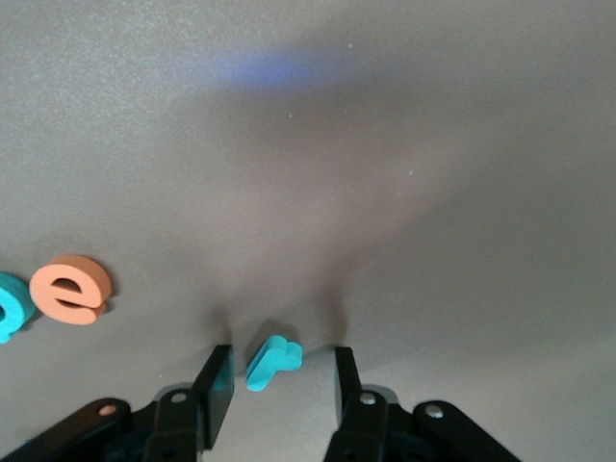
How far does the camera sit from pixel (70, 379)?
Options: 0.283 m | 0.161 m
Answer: 0.161 m
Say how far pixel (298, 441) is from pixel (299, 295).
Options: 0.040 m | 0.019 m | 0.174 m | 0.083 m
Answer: 0.083 m
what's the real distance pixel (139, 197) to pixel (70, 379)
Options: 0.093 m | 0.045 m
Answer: 0.093 m
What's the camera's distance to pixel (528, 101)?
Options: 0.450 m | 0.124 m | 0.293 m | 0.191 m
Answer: 0.124 m
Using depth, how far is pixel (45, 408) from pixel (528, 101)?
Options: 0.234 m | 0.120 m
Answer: 0.234 m
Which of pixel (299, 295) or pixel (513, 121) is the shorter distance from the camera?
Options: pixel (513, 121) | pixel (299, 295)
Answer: pixel (513, 121)
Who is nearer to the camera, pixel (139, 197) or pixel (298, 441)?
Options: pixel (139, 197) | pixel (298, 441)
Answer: pixel (139, 197)
